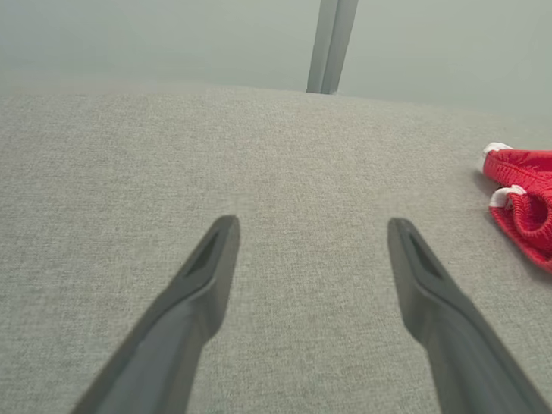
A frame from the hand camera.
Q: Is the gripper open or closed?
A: Open
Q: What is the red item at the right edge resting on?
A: A grey fabric-like surface
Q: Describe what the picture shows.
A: Two grey gripper fingers reach over a grey fabric-like surface, with a red and white cloth item partly visible at the right and a grey post against a pale background at the top.
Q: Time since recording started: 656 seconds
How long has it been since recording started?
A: 656 seconds
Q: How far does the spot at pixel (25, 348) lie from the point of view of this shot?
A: About 16.8 cm
